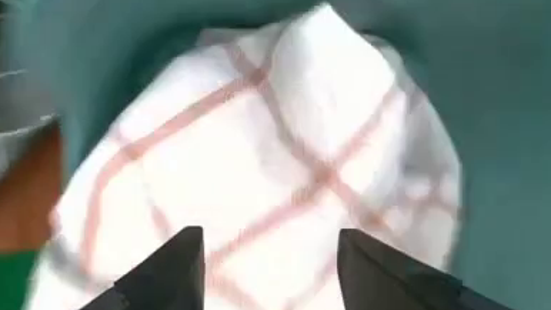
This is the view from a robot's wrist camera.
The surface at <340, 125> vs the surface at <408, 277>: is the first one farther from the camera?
Yes.

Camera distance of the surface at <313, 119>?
15.8 cm.

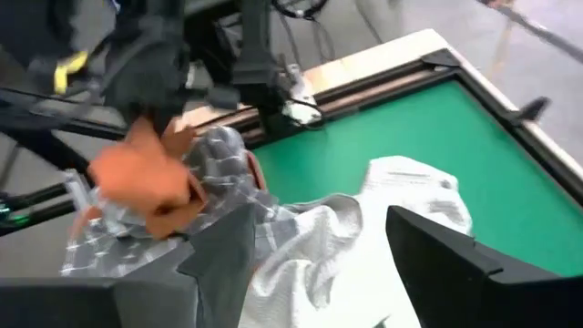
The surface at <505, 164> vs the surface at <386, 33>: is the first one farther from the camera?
No.

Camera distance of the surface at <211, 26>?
75.0 cm.

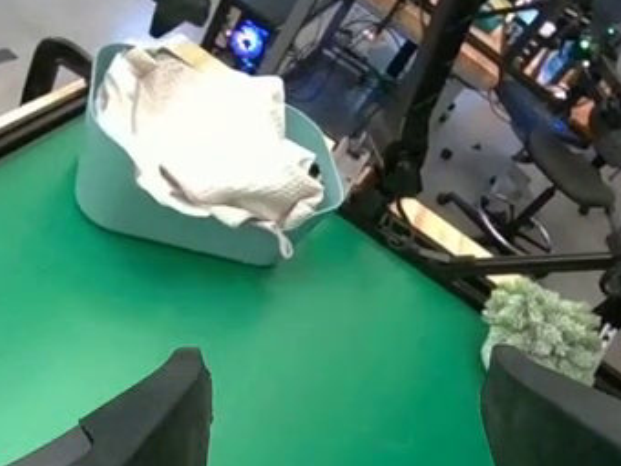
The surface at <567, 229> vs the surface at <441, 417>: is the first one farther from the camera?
Yes.

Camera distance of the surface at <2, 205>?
56.2 cm.

